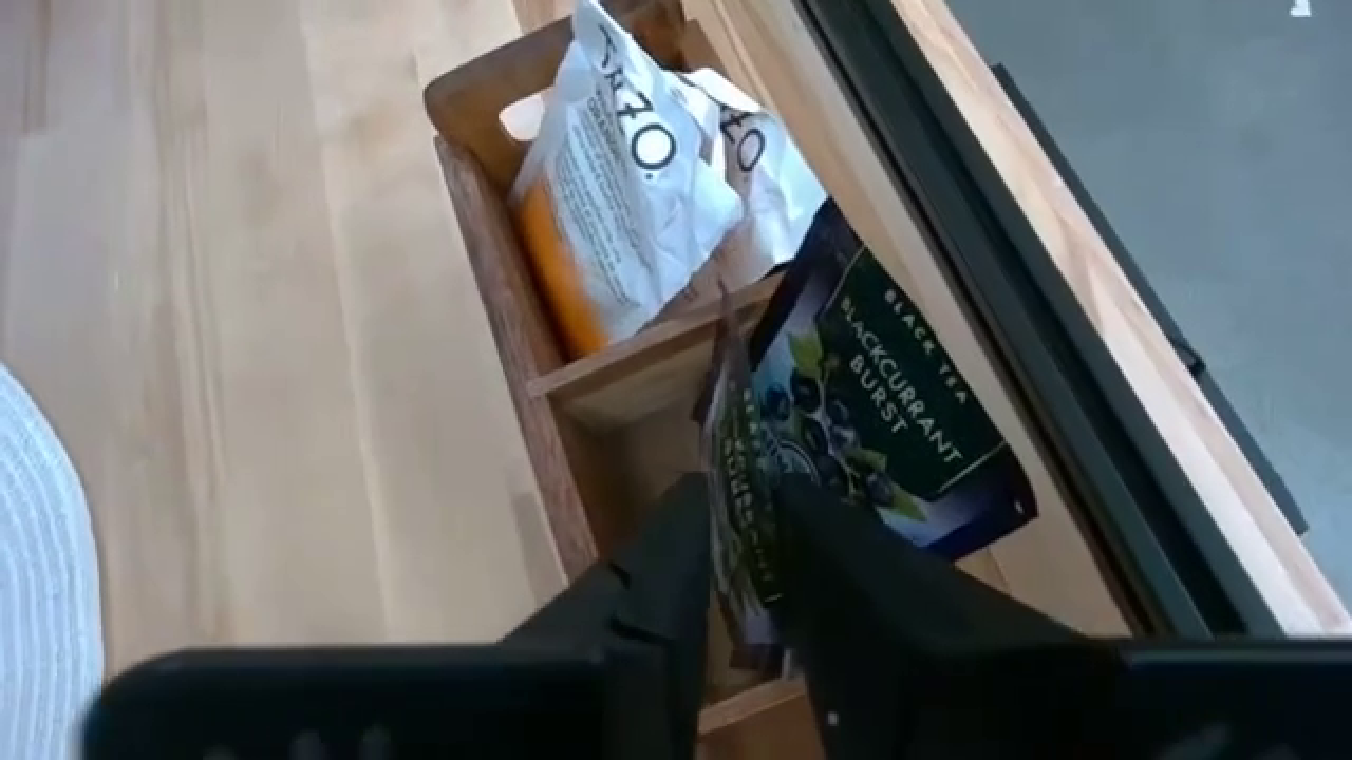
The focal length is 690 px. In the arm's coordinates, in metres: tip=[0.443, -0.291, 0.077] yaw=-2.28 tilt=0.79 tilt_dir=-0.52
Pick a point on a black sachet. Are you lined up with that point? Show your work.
Black sachet: at (888, 423)
Where the gripper would land, going straight down: (785, 566)
Offset right in the image ~ 0.022 m
Offset up in the image ~ 0.014 m
Image right, in the arm's axes = (cos(yaw), sin(yaw)) = (cos(-2.28), sin(-2.28)) = (-0.651, -0.759)
Image up, in the arm's axes = (-sin(yaw), cos(yaw)) = (0.759, -0.651)
Move = offset right * image right + offset up * image up = 0.022 * (-0.651, -0.759) + 0.014 * (0.759, -0.651) = (-0.004, -0.026) m
Target = tip + move = (0.443, -0.291) + (-0.004, -0.026) = (0.439, -0.317) m
Distance to move = sqrt((-0.004)**2 + (-0.026)**2) = 0.026 m
Lined up (within 0.02 m)? 0.026 >= 0.02, so no
